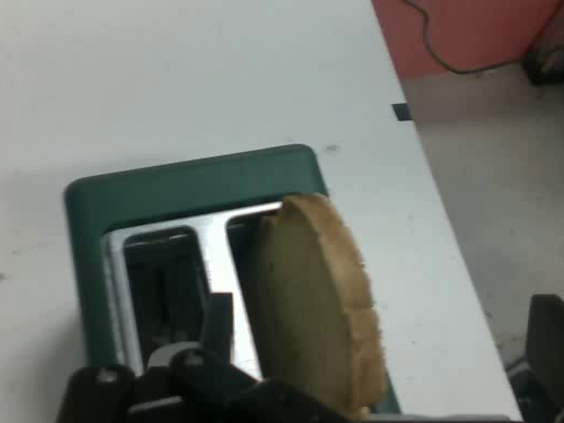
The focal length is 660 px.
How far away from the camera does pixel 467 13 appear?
1.348 meters

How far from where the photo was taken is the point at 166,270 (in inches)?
13.27

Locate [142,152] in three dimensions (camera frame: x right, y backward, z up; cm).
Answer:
(-10.9, -51.5, 4.6)

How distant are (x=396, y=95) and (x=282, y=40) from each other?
0.367 ft

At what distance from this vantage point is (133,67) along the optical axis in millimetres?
552

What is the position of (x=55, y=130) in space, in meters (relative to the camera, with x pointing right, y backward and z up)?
(-0.177, -0.514, 0.063)

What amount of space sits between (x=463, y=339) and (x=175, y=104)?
0.945 feet

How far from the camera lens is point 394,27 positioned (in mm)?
1317

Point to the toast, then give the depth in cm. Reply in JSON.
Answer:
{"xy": [316, 296], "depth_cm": 27.6}

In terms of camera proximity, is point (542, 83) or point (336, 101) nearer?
point (336, 101)

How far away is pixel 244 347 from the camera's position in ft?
0.938

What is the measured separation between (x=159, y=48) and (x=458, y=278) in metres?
0.311

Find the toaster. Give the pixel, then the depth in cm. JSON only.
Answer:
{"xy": [179, 186], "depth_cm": 31.7}

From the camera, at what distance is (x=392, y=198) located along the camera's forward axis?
0.525 m

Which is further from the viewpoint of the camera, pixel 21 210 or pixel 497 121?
pixel 497 121

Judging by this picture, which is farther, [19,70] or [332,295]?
[19,70]

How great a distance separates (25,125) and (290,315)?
313 millimetres

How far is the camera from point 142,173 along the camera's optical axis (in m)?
0.318

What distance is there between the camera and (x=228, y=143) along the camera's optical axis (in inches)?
20.84
